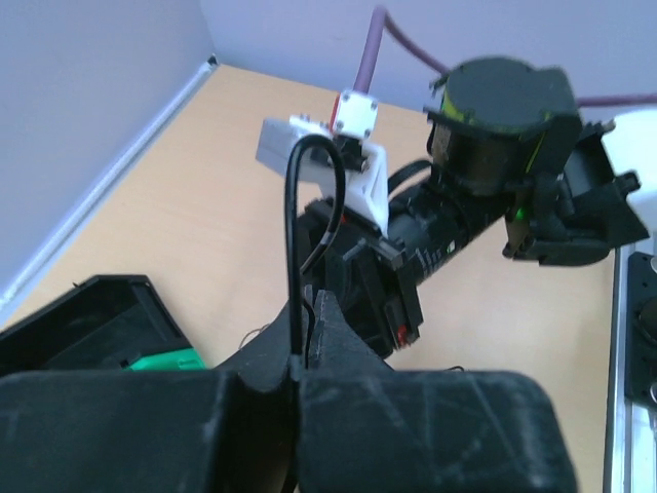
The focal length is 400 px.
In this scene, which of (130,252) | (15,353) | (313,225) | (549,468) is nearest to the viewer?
(549,468)

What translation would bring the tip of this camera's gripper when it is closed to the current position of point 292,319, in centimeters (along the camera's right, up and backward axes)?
(-0.4, -0.1, 4.4)

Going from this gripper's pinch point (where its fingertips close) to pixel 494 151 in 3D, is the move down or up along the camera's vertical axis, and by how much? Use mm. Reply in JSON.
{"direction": "up", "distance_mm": 69}

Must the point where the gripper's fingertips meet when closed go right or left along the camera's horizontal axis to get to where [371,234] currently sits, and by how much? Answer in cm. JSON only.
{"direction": "right", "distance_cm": 2.8}

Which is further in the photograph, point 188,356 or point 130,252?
point 130,252

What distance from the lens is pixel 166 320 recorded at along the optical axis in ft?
1.51

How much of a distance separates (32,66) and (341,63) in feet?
1.47

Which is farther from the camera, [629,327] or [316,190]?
[316,190]

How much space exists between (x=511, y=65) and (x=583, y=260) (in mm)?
136

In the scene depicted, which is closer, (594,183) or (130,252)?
(594,183)

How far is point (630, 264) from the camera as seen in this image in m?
0.51

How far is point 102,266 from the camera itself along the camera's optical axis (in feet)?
1.76

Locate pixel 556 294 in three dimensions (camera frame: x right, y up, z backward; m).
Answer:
(0.285, -0.053, -0.505)

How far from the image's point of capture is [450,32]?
584mm

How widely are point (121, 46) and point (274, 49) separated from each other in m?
0.26

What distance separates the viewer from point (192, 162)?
630mm

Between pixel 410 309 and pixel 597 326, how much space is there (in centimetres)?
36.3

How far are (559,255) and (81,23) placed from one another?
609 mm

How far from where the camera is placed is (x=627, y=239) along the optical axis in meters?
0.26

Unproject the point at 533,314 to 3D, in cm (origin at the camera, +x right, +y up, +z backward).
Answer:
(24.9, -7.7, -49.2)

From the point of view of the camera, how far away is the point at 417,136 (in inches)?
25.66

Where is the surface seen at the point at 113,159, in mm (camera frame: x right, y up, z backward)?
(-345, 146, -630)

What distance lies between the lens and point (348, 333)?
9.9 centimetres

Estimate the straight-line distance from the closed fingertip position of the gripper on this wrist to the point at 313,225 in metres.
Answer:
0.10

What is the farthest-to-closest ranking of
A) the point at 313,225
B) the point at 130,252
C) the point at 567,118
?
1. the point at 130,252
2. the point at 313,225
3. the point at 567,118

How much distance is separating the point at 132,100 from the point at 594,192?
646 mm

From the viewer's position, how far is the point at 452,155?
222 millimetres
